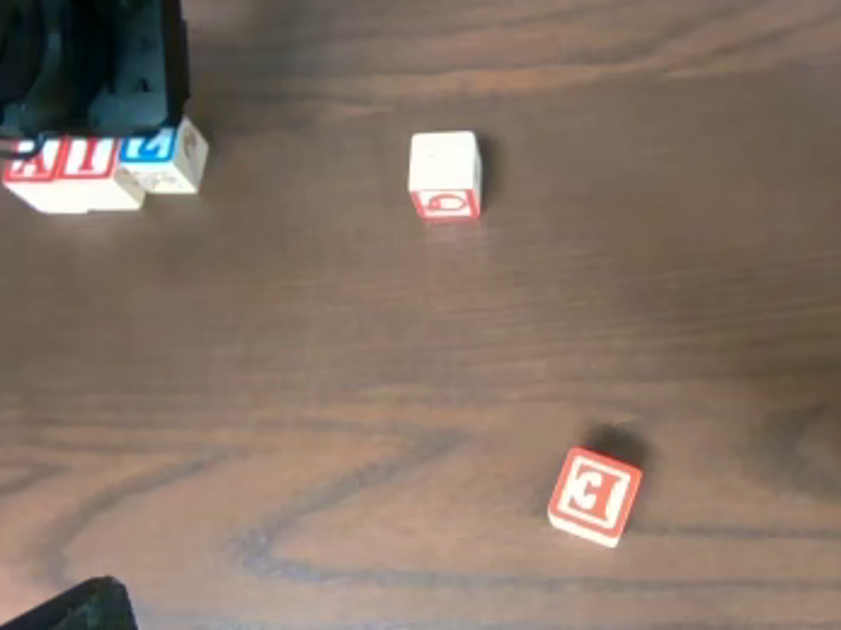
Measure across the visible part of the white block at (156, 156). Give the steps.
Physical size ≈ 4.1 cm
Edges: (122, 156), (207, 156)
Size in the image = 207 - 122 = 85 px
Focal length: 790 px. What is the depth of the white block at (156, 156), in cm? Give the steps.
Distance from the camera = focal length · physical size / size in the image = 790 · 4.1 / 85 = 38.1 cm
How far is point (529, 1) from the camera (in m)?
0.43
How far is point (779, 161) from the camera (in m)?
0.39
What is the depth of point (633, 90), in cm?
40.7
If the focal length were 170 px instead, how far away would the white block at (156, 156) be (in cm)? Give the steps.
Distance from the camera = focal length · physical size / size in the image = 170 · 4.1 / 85 = 8.2 cm
